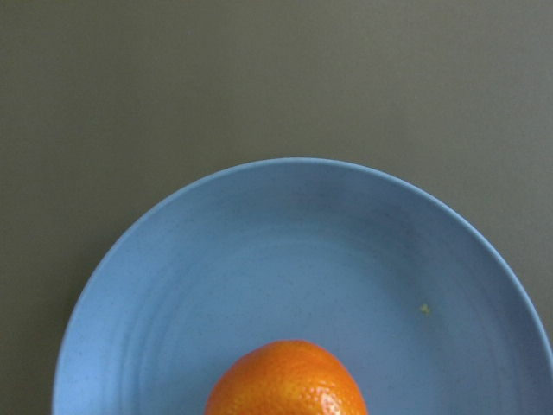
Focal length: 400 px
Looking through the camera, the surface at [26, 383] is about 22.0 centimetres away.
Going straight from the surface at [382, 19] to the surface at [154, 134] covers 14.7 centimetres.
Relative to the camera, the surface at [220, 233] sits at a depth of 20.9 centimetres.
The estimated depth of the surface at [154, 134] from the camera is 23.2 centimetres.
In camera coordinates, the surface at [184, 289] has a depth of 21.0 centimetres.
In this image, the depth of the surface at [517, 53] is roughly 21.9 centimetres.
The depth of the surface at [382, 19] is 22.8 centimetres.
